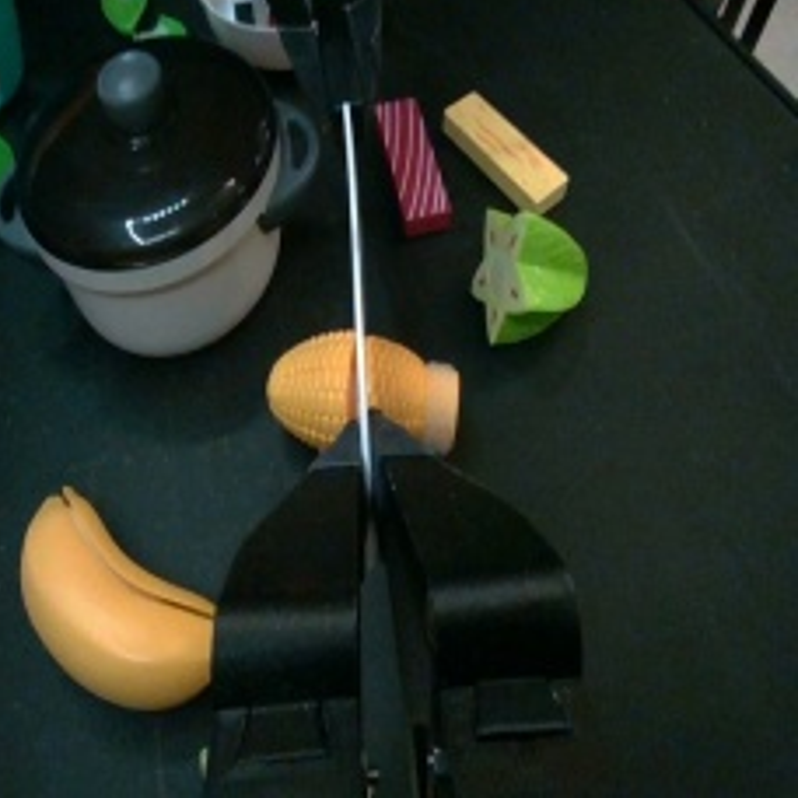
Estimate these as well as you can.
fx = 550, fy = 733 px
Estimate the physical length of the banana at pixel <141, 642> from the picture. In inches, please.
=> 3
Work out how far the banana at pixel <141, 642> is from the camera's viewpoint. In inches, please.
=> 7
